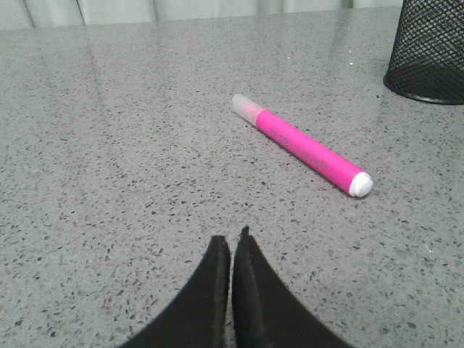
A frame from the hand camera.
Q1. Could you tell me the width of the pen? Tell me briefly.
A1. Something like 1.4 centimeters.

